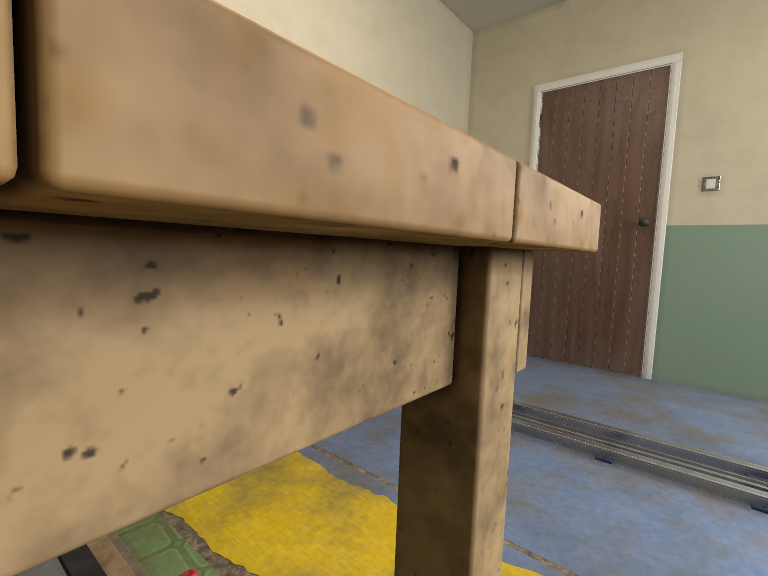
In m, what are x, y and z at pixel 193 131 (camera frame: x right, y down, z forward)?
(-0.036, -0.029, 0.076)

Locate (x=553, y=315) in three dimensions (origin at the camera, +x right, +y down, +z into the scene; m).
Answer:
(1.270, 0.206, 3.049)

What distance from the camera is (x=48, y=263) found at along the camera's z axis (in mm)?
111

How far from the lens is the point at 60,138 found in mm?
61

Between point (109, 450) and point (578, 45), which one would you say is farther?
point (578, 45)

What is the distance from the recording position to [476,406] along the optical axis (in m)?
0.283

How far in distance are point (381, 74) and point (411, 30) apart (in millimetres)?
485

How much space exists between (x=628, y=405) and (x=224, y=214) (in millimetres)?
2545

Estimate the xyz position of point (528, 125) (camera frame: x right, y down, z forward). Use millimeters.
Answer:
(1103, -1241, 3106)

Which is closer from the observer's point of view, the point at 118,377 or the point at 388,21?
the point at 118,377

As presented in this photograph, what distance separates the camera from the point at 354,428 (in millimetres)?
1748

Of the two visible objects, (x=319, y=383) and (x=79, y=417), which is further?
(x=319, y=383)

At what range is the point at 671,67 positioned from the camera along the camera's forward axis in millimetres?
2534

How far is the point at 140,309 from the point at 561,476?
63.44 inches

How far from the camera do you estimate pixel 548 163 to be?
302.6 cm

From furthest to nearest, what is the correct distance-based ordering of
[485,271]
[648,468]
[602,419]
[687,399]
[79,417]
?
1. [687,399]
2. [602,419]
3. [648,468]
4. [485,271]
5. [79,417]

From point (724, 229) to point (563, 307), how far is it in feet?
3.392

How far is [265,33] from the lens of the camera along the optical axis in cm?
8.6

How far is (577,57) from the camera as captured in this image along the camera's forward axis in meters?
2.871

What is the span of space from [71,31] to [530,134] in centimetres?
344.4

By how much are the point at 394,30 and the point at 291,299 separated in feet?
9.647

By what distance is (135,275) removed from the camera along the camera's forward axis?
127 millimetres

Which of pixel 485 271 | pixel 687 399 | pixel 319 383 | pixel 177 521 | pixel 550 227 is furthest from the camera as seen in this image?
pixel 687 399
